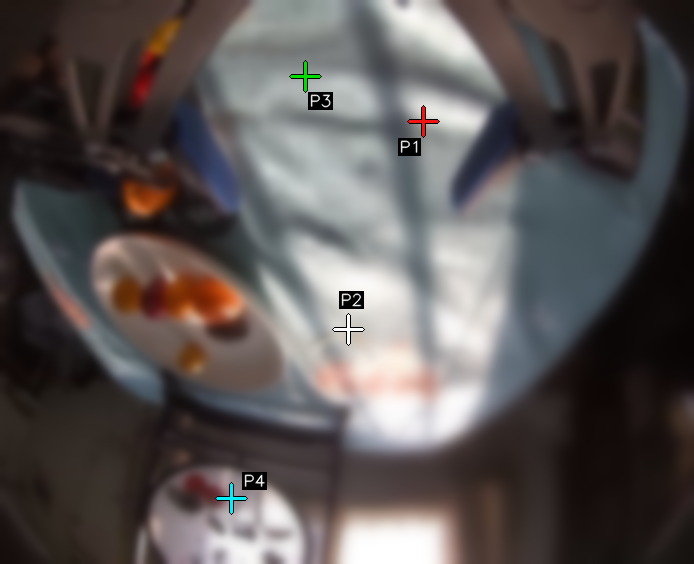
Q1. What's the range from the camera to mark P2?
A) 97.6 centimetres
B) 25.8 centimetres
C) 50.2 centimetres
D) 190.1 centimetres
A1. B

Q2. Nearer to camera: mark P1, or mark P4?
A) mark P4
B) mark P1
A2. B

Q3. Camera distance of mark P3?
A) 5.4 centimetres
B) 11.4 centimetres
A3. B

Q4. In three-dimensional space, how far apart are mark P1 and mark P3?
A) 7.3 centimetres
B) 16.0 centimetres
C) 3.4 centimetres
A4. A

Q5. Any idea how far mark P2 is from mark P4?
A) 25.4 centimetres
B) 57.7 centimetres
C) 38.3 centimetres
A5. C

